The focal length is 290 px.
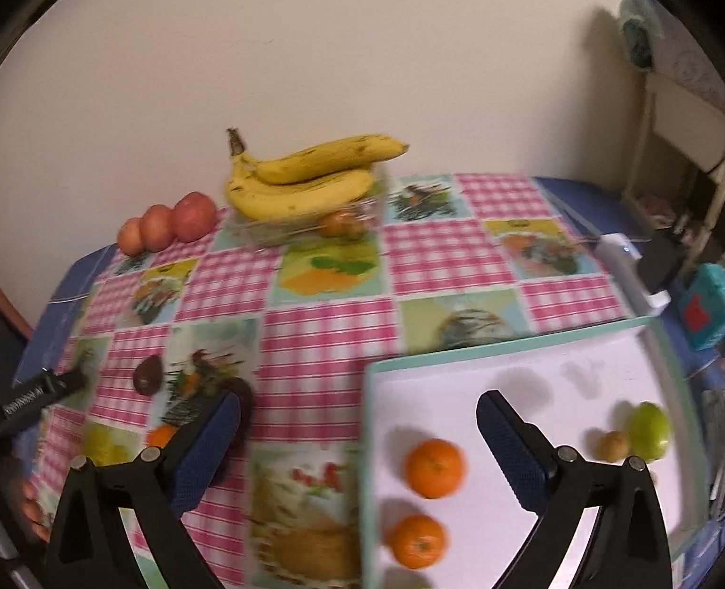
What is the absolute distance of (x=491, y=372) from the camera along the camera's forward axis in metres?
0.199

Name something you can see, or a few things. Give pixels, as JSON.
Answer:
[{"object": "green fruit", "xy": [649, 431]}, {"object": "clear plastic box", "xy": [310, 222]}]

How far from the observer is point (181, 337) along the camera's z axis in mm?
259

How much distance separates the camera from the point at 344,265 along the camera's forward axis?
0.961 feet

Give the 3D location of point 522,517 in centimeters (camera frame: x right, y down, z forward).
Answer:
(10.7, 14.3, 12.5)

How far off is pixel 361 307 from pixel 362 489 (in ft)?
0.495

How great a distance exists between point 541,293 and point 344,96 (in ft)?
1.120

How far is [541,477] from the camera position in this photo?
56mm

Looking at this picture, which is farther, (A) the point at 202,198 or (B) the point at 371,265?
(A) the point at 202,198

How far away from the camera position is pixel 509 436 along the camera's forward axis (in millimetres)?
77

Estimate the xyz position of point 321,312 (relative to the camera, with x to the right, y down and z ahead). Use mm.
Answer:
(-36, 16, 254)

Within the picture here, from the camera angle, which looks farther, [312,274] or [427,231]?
[427,231]

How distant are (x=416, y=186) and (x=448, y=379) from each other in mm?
285

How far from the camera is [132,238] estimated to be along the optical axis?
373mm

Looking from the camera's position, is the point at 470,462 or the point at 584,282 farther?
the point at 584,282

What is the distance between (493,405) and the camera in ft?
0.298

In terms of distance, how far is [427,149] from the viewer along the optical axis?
1.247 feet

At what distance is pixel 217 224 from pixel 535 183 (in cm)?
50.0
